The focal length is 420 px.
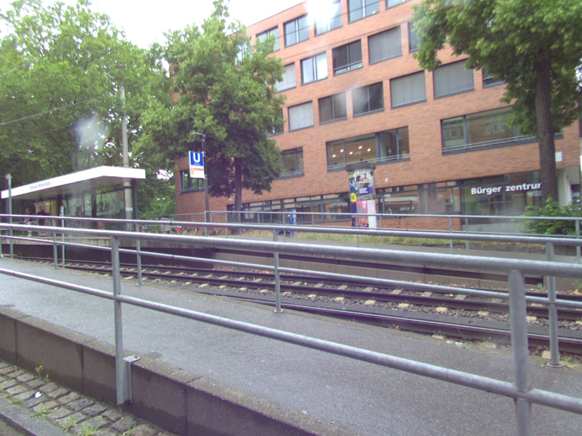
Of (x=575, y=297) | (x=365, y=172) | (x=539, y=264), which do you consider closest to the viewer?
(x=575, y=297)

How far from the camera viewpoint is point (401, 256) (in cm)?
1090

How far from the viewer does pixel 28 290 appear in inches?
205

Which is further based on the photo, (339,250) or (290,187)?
(290,187)

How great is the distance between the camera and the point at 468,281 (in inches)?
396

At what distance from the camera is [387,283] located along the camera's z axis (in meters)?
10.0

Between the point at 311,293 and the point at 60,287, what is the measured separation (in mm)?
5286

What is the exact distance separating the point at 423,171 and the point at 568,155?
733 cm

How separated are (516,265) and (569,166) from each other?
58.0 feet

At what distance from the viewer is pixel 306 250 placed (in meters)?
12.4

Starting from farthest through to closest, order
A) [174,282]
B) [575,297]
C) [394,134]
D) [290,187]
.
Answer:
[290,187], [394,134], [174,282], [575,297]

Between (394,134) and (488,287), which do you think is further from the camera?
(394,134)

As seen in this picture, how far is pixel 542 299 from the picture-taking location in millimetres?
8288

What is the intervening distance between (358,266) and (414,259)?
5.08 ft

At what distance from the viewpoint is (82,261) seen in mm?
19703

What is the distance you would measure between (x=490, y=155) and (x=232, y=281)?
19.7 metres

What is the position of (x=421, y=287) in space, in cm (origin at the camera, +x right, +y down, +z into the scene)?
(286, 151, 960)

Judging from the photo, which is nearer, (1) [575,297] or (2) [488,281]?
(1) [575,297]

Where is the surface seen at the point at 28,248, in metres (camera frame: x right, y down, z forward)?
(-15.05, 1.71, 22.73)

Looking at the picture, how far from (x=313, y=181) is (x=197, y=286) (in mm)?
22029

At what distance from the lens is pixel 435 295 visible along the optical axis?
9.24m

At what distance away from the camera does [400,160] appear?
1132 inches

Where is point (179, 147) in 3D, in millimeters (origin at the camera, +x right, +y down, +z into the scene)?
(-6164, -3761, 22730)
